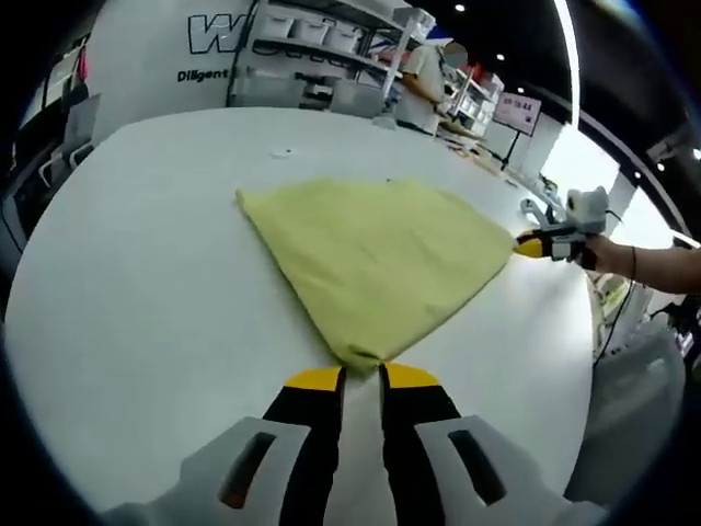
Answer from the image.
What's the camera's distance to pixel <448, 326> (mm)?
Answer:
~173 mm
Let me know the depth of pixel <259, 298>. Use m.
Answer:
~0.146 m
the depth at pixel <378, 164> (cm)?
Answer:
~42.9 cm
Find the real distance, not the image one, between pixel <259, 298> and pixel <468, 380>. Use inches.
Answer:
~6.2 in
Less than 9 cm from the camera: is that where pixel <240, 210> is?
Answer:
No
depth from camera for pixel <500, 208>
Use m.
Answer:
~0.516 m
